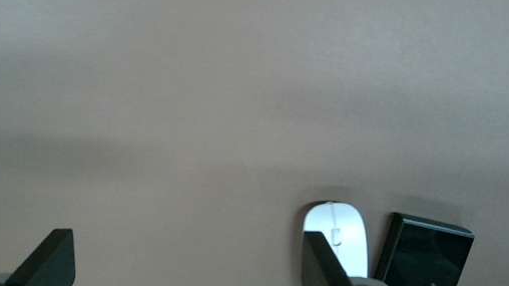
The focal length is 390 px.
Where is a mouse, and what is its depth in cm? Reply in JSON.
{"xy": [337, 221], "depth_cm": 34.4}
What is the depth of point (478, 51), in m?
0.345
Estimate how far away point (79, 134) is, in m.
0.344
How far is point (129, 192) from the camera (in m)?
0.352
